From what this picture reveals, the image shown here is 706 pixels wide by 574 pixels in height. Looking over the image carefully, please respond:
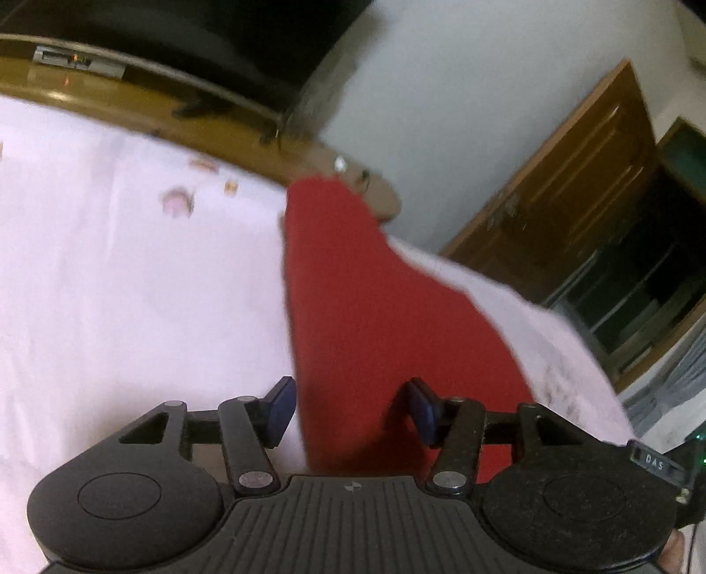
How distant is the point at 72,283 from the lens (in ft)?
0.392

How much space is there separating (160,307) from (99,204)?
8.9cm

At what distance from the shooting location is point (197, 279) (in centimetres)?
18.9

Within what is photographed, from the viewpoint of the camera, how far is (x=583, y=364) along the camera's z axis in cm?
75.9

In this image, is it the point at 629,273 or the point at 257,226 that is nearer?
the point at 257,226

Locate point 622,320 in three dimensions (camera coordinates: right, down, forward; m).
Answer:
(2.846, 0.185, 2.670)

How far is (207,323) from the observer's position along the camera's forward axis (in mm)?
175

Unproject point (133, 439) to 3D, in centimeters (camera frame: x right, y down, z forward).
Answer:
(-6.1, 3.7, 7.0)

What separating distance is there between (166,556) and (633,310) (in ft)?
12.892

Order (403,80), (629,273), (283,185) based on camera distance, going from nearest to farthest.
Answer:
(283,185)
(403,80)
(629,273)

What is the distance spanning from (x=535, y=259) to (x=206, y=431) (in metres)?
1.823

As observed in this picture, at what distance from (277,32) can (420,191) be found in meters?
0.905

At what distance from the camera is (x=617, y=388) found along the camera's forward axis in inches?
50.68

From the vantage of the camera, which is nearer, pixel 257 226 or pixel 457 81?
pixel 257 226

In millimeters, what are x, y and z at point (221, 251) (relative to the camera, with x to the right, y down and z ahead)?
(-95, -37, 221)

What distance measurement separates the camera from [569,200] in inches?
52.02

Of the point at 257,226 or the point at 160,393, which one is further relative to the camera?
the point at 257,226

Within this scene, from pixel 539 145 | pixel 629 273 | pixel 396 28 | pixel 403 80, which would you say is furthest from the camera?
pixel 629 273

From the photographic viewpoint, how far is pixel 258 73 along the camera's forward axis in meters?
0.559

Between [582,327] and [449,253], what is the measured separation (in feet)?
8.593

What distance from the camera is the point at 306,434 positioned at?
15.5 centimetres

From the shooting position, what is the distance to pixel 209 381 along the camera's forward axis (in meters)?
0.152

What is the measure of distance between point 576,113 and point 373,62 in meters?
0.904
